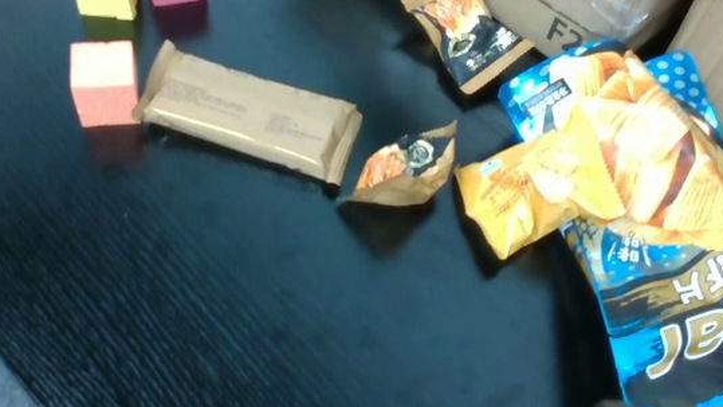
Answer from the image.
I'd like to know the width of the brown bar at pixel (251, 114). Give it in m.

The width across the brown bar at pixel (251, 114) works out to 0.049 m.

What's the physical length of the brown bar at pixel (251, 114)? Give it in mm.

The object referred to as the brown bar at pixel (251, 114) is roughly 134 mm long.

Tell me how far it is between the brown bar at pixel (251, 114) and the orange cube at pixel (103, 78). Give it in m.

A string stretched from the brown bar at pixel (251, 114) to the orange cube at pixel (103, 78) would measure 0.089 m.

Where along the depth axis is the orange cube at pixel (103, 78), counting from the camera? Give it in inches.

In this image, the depth of the orange cube at pixel (103, 78) is roughly 19.0 in.

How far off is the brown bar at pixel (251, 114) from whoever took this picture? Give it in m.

Along the camera's viewing axis, the brown bar at pixel (251, 114) is 0.497 m out.

